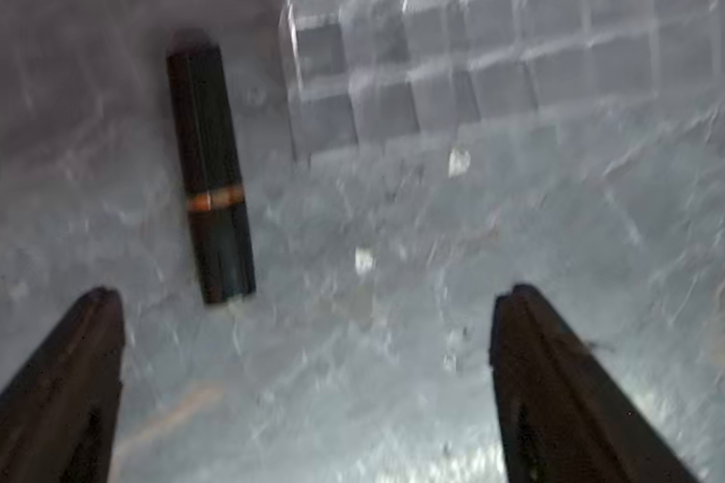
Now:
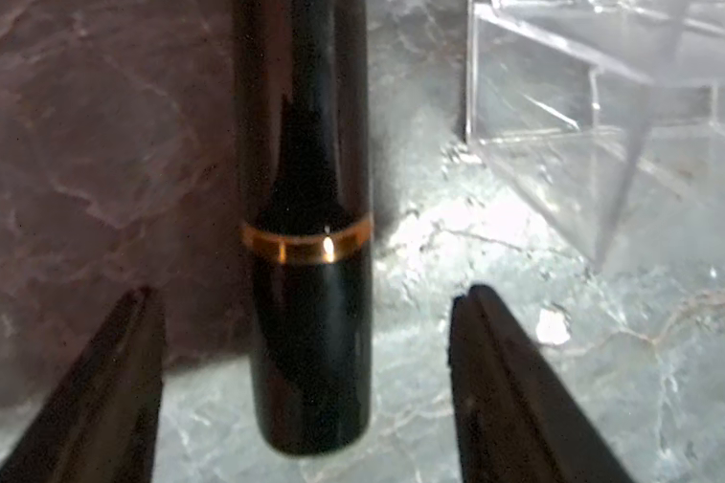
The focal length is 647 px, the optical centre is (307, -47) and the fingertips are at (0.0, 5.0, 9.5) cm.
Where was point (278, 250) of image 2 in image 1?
[197, 205]
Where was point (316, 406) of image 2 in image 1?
[223, 278]
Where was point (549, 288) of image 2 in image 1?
[358, 236]
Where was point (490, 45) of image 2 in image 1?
[299, 111]
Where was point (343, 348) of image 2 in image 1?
[235, 248]
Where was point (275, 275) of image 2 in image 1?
[197, 218]
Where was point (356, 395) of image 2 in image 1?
[245, 270]
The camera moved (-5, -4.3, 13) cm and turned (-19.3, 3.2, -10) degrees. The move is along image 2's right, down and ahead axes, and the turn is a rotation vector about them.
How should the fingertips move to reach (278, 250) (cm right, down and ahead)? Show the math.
Match in image 1: (197, 205)
Lens distortion: small
With the camera's turn undone = (197, 205) rotated by (19.3, -3.2, 10) degrees = (146, -46)
Parallax in y = -46 − 250 = -296 px
Pixels from centre = -46 − (-47) = 1 px
Depth = (focal length × move down − pixels from centre × move ahead) / parallax = (647 × (-4.3) − 1 × 13) / (-296) = (-2782.1 − 13) / (-296) = -2795.1 / (-296) = 9.4 cm
Right of the camera ≈ -0.4 cm
Down from the camera ≈ 4.1 cm
Offset = (right, down, depth) − fingertips = (-0.4, 4.1, 9.4) − (0.0, 5.0, 9.5) = (-0.4, -0.9, -0.1) cm
Between the fingers? yes
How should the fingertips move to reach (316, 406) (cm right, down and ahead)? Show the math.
Match in image 1: (223, 278)
Lens distortion: small
With the camera's turn undone = (223, 278) rotated by (19.3, -3.2, 10) degrees = (163, 19)
Parallax in y = 19 − 406 = -387 px
Pixels from centre = 19 − (-47) = 66 px
Depth = (focal length × move down − pixels from centre × move ahead) / parallax = (647 × (-4.3) − 66 × 13) / (-387) = (-2782.1 − 858) / (-387) = -3640.1 / (-387) = 9.4 cm
Right of the camera ≈ 0.1 cm
Down from the camera ≈ 6.2 cm
Offset = (right, down, depth) − fingertips = (0.1, 6.2, 9.4) − (0.0, 5.0, 9.5) = (0.1, 1.2, -0.1) cm
Between the fingers? yes
